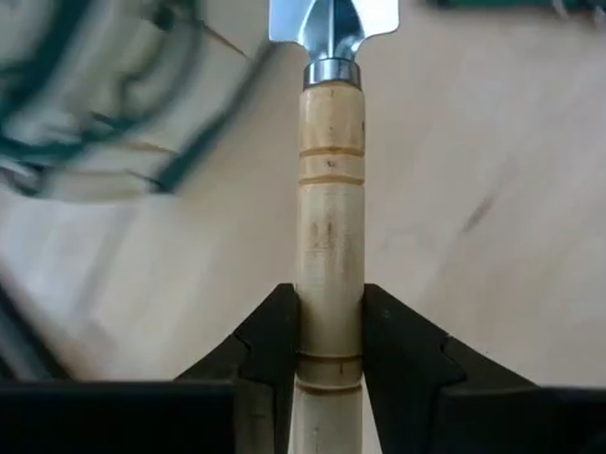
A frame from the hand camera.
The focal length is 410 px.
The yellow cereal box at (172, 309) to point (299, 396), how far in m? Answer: Not in view
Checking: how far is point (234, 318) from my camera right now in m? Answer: 0.292 meters
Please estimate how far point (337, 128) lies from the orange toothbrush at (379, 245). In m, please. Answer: Not found
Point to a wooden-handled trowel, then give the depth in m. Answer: (331, 189), 0.096 meters
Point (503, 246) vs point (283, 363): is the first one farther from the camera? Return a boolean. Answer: True
